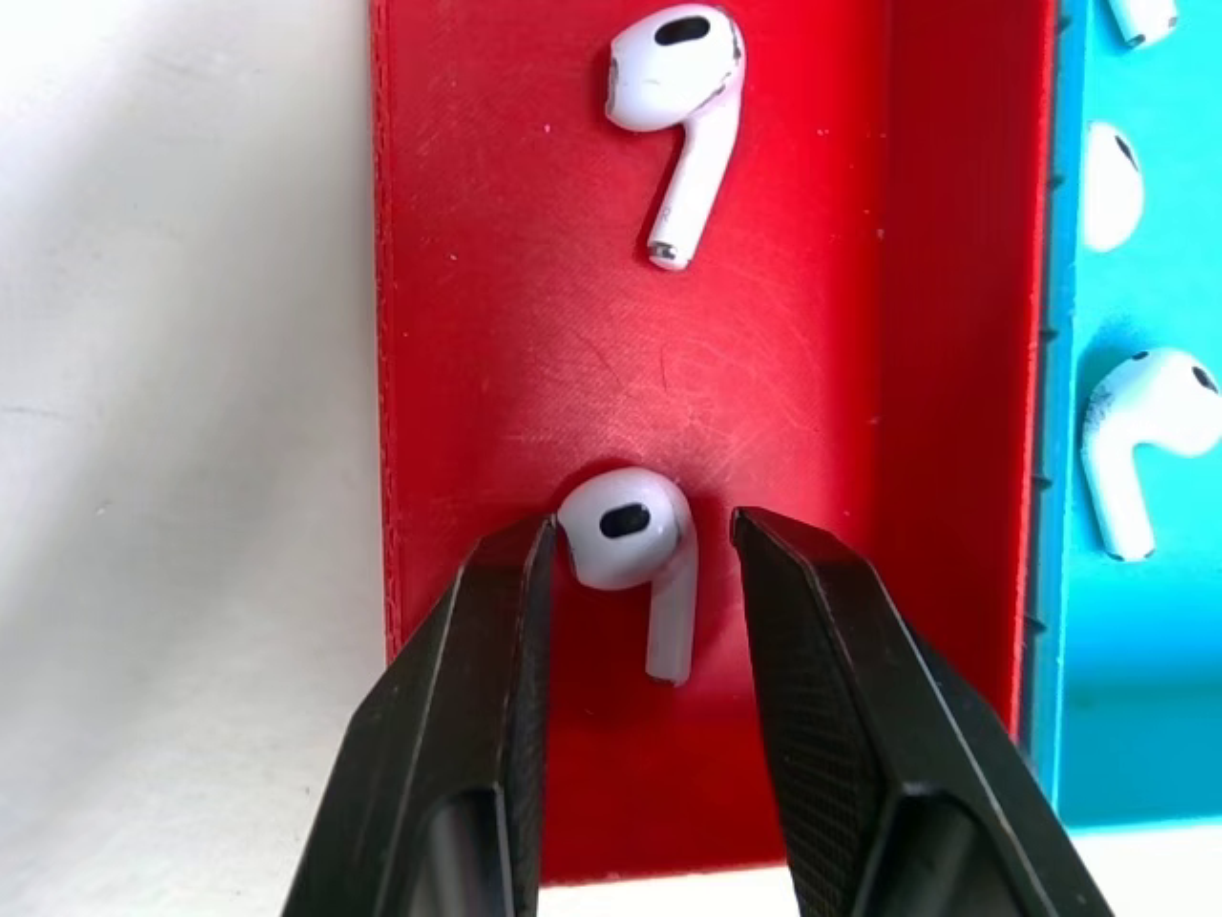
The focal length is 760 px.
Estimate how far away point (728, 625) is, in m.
0.116
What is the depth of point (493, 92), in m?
0.106
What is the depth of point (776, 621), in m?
0.081
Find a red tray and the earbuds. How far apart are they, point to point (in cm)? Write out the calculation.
Red tray: pixel (839, 285), depth: about 11.8 cm
Earbuds: pixel (615, 530), depth: about 10.4 cm
Offset across the image: about 5.1 cm
Depth offset = 11.8 - 10.4 = 1.4 cm
Distance = sqrt(offset across the image^2 + depth offset^2) = sqrt(5.1^2 + 1.4^2) = 5.3 cm
